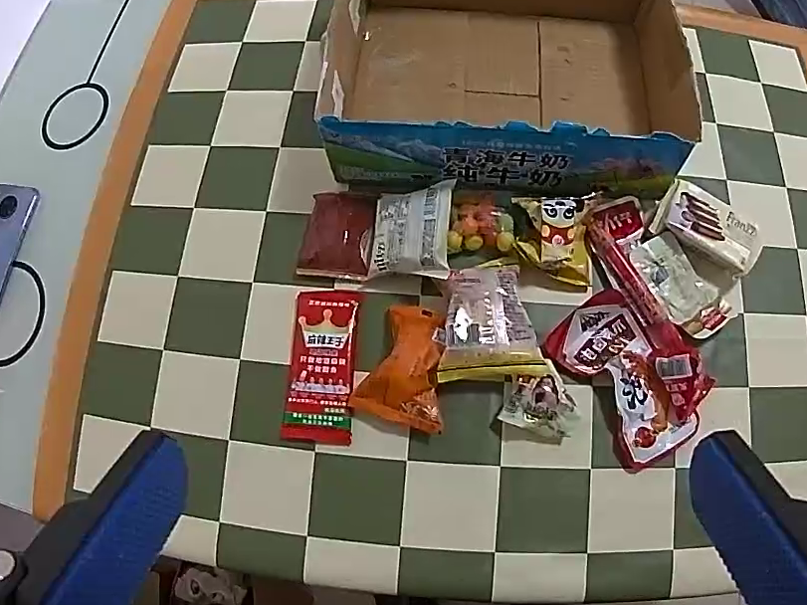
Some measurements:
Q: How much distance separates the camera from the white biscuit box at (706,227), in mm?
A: about 559 millimetres
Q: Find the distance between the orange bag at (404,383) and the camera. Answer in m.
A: about 0.487 metres
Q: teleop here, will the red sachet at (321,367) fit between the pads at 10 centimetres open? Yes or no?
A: yes
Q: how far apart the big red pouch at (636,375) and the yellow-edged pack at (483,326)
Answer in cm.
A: about 14.8 centimetres
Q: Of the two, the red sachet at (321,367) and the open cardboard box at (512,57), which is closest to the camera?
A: the red sachet
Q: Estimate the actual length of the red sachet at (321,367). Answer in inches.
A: about 5.5 inches
